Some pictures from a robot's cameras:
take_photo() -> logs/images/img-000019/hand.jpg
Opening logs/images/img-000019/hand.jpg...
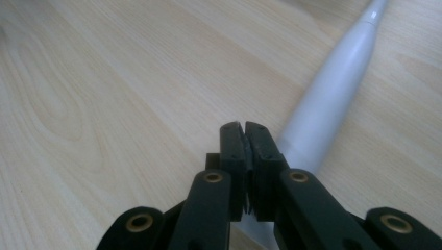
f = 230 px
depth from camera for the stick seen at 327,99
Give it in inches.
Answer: 5.3 in
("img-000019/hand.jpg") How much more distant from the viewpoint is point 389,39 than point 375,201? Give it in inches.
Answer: 1.9 in
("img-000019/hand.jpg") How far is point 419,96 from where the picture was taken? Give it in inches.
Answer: 5.4 in
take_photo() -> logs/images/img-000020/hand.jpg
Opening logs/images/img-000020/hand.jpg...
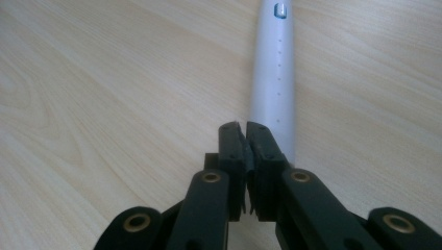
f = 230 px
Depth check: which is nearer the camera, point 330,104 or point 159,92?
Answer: point 330,104
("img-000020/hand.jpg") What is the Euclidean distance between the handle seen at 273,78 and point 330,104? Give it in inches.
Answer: 1.7 in
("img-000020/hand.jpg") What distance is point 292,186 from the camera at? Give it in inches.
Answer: 2.6 in
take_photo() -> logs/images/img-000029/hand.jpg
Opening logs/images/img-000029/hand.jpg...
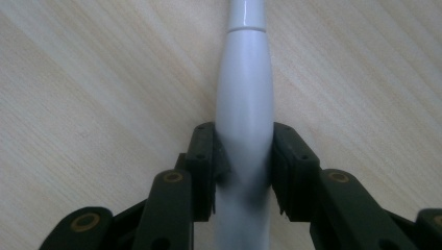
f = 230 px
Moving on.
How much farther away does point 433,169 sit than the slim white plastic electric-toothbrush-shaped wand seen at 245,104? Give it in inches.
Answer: 1.3 in
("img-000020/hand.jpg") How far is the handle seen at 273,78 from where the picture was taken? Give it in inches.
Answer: 5.0 in
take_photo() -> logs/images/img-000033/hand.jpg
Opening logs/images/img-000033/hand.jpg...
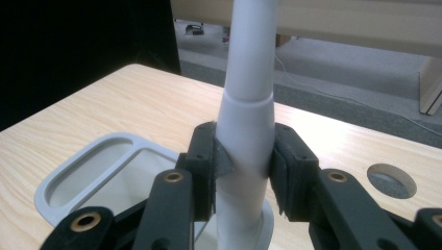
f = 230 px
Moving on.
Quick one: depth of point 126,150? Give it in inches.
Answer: 7.3 in
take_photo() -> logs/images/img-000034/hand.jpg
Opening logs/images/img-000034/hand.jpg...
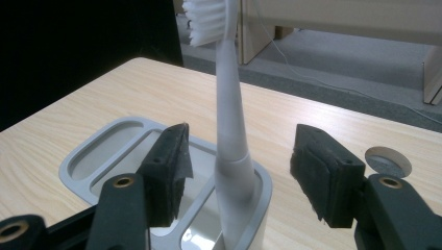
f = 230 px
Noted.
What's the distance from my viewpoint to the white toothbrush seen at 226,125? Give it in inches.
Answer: 3.9 in
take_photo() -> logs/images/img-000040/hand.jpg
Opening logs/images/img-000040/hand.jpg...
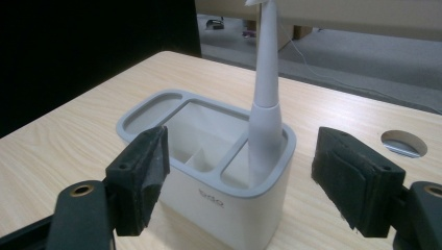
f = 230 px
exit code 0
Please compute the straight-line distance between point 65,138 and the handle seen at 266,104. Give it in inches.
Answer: 14.5 in
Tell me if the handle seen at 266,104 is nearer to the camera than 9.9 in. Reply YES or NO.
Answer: YES
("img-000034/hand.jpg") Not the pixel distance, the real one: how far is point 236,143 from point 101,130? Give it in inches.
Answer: 5.5 in
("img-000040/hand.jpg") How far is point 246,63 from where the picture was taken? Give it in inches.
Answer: 65.2 in
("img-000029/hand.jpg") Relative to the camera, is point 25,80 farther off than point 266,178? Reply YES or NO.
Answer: YES
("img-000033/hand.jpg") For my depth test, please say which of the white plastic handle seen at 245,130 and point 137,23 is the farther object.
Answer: point 137,23
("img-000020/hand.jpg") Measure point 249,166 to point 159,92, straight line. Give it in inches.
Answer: 4.2 in
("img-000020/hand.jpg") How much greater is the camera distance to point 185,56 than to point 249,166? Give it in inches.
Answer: 3.8 in
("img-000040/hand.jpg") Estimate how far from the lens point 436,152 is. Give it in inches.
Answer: 10.9 in
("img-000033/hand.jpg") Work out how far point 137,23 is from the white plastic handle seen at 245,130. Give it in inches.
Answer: 49.5 in
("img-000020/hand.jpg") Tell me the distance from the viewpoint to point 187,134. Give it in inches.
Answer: 5.8 in
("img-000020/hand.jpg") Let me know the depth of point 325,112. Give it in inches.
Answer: 5.5 in
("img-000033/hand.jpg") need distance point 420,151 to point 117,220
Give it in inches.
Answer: 14.5 in
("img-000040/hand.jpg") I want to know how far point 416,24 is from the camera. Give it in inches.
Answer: 43.0 in
